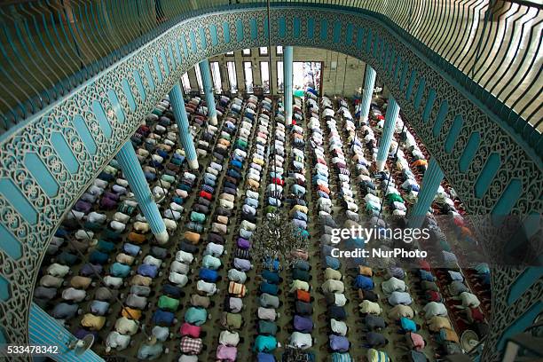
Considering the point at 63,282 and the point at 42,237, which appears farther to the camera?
the point at 63,282

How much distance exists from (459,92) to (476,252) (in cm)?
544

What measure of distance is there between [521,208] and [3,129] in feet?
18.5

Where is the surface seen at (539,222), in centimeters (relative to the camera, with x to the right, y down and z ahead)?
(262, 40, 319)

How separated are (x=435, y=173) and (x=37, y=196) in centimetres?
687

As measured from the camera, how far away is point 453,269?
8.16m

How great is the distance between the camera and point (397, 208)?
9703 millimetres

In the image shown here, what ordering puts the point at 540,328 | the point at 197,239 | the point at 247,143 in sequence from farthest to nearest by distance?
1. the point at 247,143
2. the point at 197,239
3. the point at 540,328

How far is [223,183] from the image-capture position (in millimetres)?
10836

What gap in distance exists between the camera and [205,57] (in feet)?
31.7

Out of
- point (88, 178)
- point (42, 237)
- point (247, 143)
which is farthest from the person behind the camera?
point (247, 143)

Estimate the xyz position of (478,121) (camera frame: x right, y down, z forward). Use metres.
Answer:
(2.70, -0.77, 4.23)

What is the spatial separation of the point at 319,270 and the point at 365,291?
129cm

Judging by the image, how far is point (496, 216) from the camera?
3912 millimetres

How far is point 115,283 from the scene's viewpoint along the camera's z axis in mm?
7820

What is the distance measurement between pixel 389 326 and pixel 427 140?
4405mm

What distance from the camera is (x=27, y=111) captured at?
12.4ft

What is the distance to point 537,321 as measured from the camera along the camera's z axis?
2670 millimetres

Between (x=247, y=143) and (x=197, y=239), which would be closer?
(x=197, y=239)

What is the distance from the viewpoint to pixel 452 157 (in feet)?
16.3

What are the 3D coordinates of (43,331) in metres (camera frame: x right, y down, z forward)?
(-3.32, 2.18, 4.72)

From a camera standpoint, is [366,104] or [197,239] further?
[366,104]

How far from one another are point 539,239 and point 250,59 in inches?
536
